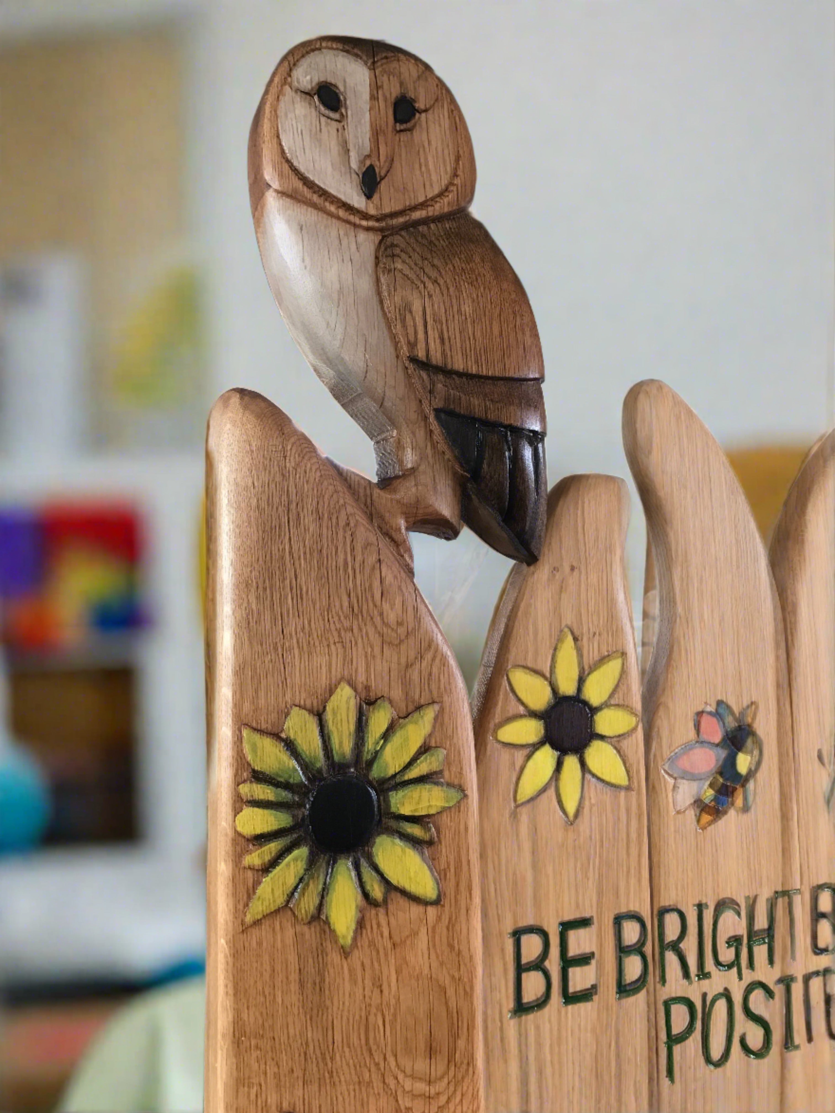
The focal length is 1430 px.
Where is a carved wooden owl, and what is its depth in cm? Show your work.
Location: (401, 287)
Endpoints: (307, 42), (517, 559)
Span in pixels = √((517 − 307)² + (559 − 42)²) = 558 px
Actual span ≈ 30.5 cm
Distance = focal length × actual span ÷ span in pixels = 1430 × 30.5 ÷ 558 = 78.2 cm
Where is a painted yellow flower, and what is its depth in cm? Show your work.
Location: (342, 810)
Endpoints: (300, 919), (384, 699)
Span in pixels = √((384 − 300)² + (919 − 699)²) = 235 px
Actual span ≈ 12.5 cm
Distance = focal length × actual span ÷ span in pixels = 1430 × 12.5 ÷ 235 = 76.1 cm
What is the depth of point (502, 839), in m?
0.812
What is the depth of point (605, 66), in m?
1.045
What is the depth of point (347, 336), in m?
0.770
